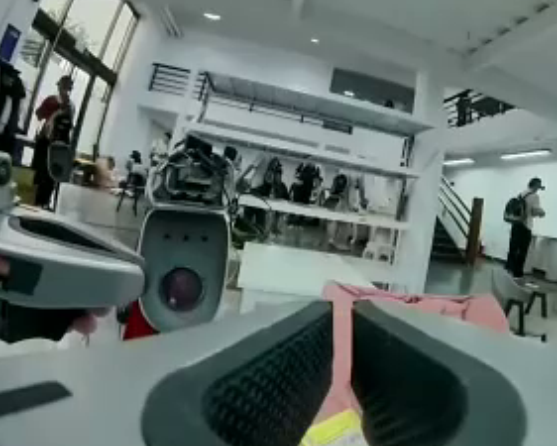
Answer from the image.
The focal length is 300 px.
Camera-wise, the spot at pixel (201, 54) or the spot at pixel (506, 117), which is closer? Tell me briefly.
The spot at pixel (506, 117), by the look of it.
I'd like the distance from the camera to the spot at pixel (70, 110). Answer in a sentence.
The camera is 3.26 m from the spot at pixel (70, 110).
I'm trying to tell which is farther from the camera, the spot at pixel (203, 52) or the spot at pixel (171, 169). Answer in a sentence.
The spot at pixel (203, 52) is the farther one.
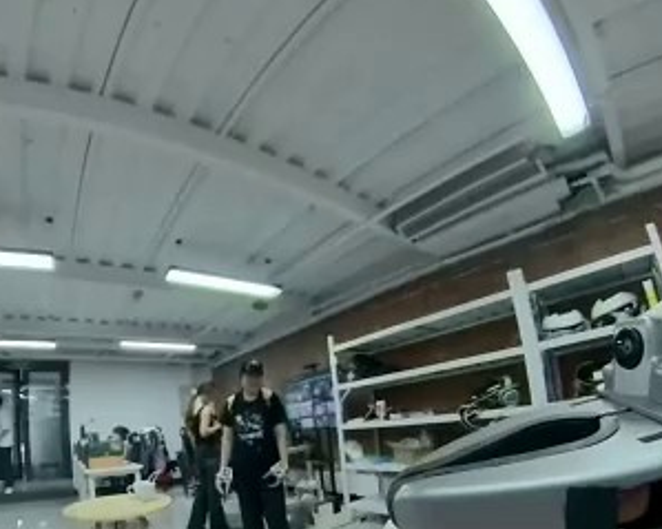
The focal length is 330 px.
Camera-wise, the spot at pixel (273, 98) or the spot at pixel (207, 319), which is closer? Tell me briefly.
The spot at pixel (273, 98), by the look of it.
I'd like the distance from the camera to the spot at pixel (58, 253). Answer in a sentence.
The camera is 2.80 m from the spot at pixel (58, 253).
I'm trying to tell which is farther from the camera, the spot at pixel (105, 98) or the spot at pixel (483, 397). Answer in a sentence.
The spot at pixel (483, 397) is the farther one.
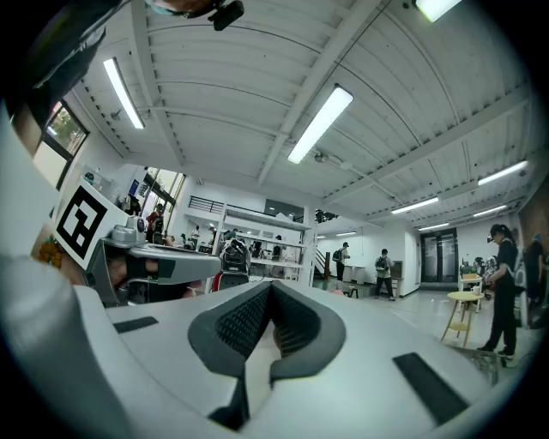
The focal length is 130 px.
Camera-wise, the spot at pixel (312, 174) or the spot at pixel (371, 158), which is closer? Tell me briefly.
The spot at pixel (371, 158), by the look of it.
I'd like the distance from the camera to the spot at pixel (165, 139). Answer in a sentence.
The camera is 1.78 m from the spot at pixel (165, 139).
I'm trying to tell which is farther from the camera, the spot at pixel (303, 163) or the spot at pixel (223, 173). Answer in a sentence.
The spot at pixel (223, 173) is the farther one.
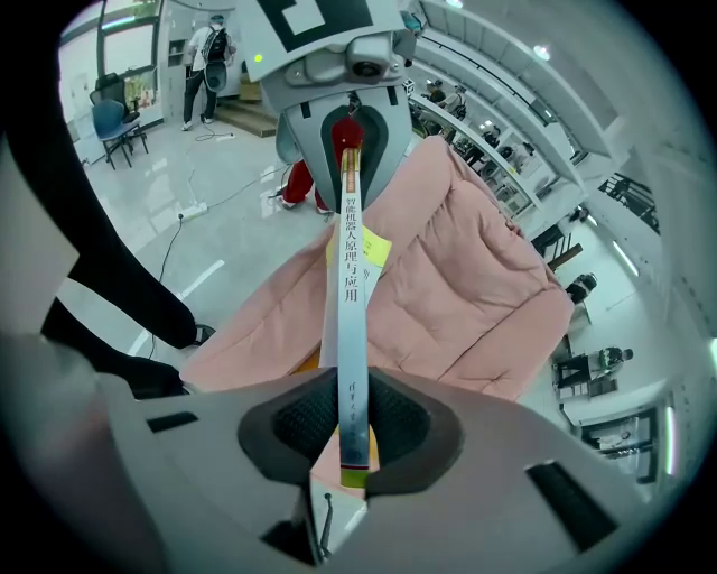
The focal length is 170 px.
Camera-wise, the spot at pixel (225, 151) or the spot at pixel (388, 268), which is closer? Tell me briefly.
The spot at pixel (388, 268), by the look of it.
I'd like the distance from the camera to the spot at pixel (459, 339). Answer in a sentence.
The camera is 0.43 m from the spot at pixel (459, 339).
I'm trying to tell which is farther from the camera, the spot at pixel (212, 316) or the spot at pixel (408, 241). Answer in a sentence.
The spot at pixel (212, 316) is the farther one.
